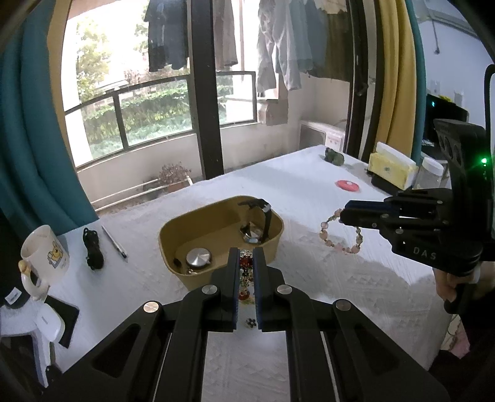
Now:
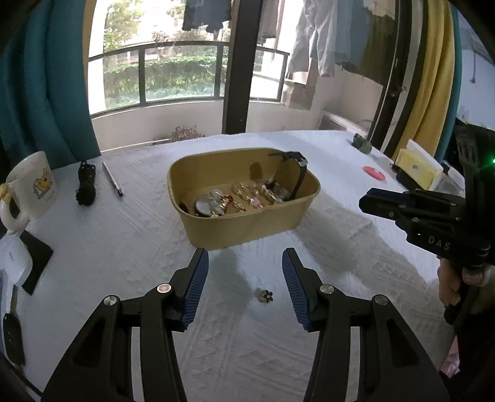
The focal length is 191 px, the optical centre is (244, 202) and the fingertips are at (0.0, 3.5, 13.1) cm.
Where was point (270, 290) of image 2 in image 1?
[253, 317]
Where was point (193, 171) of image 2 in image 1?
[180, 229]
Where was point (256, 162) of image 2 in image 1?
[231, 209]
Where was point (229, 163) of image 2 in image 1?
[206, 217]
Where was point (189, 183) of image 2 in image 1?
[178, 240]
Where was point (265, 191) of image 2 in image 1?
[242, 234]
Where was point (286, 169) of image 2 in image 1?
[256, 211]
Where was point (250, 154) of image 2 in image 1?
[224, 205]
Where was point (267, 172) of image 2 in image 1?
[242, 216]
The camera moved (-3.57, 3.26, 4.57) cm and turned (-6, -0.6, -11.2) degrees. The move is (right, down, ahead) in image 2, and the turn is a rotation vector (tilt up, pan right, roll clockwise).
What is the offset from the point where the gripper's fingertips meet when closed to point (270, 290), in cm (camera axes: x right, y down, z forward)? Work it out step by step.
In image 1: (253, 317)
Lens distortion: too large to triangulate
Estimated depth ~ 16.4 cm
Right of the camera ~ 2.4 cm
Down from the camera ~ 8.2 cm
Offset = (right, down, depth) - fingertips = (2.4, 8.2, 16.4) - (0.0, 3.5, 13.1) = (2.4, 4.7, 3.3) cm
Between the fingers? no
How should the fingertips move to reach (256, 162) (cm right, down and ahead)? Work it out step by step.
In image 1: (231, 209)
Lens distortion: small
Corrected for the turn = (231, 209) rotated by (6, 0.6, 11.2) degrees = (234, 187)
Parallax in y = 187 - 162 = 25 px
Pixels from centre = 187 - 202 = -15 px
Depth = (focal length * move down - pixels from centre * move ahead) / parallax = (191 * 3.26 - (-15) * 4.57) / 25 = (622.66 - (-68.55)) / 25 = 691.21 / 25 = 27.6 cm
Right of the camera = (x - centre x) * depth / focal length = (256 - 244) * 27.6 / 191 = 1.7 cm
Down from the camera = (y - centre y) * depth / focal length = (162 - 202) * 27.6 / 191 = -5.8 cm
Offset = (right, down, depth) - fingertips = (1.7, -5.8, 27.6) - (0.0, 3.5, 13.1) = (1.7, -9.3, 14.5) cm
Between the fingers? no
